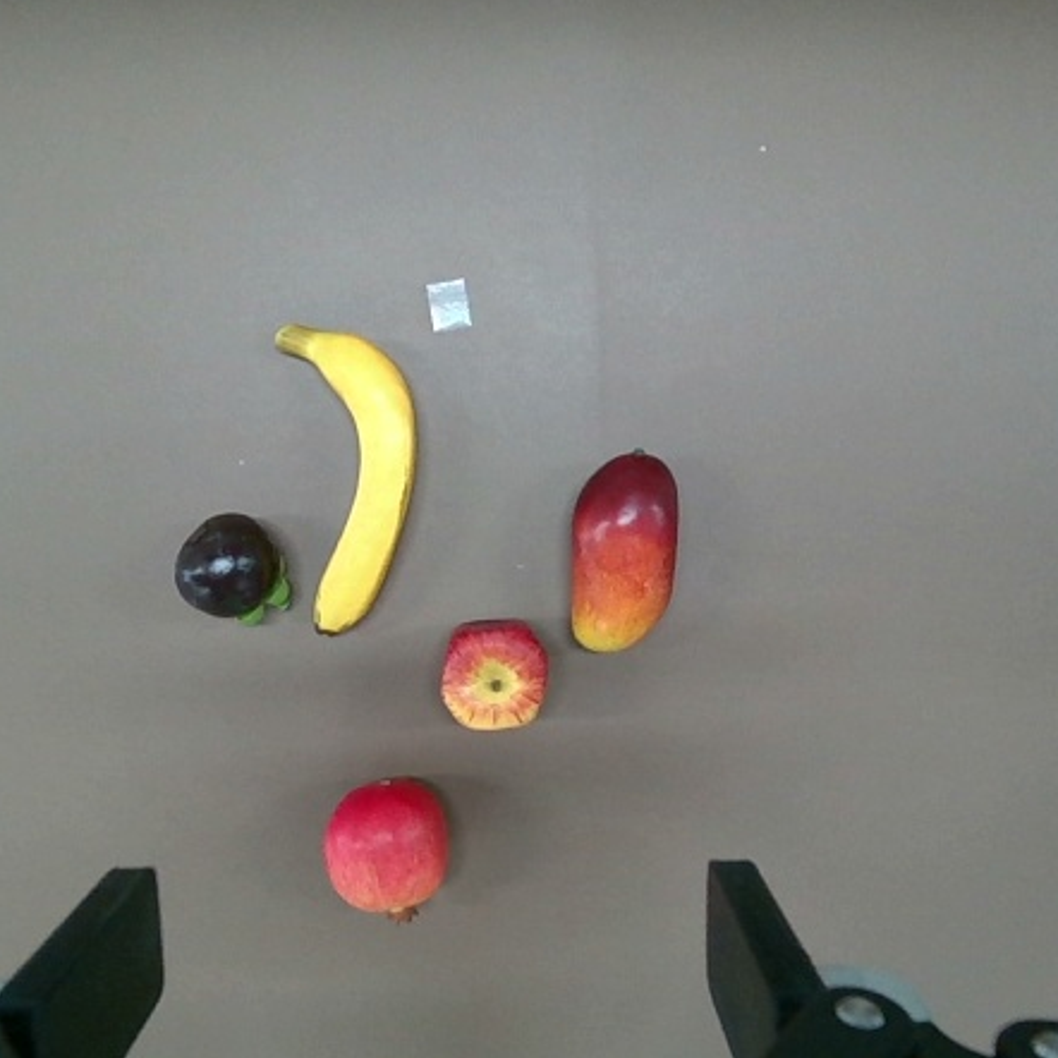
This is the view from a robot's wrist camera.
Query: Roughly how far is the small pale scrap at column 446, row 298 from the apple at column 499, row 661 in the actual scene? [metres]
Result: approximately 0.226 metres
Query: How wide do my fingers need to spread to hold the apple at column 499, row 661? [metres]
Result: approximately 0.060 metres
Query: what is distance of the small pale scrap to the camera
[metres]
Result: approximately 0.577 metres
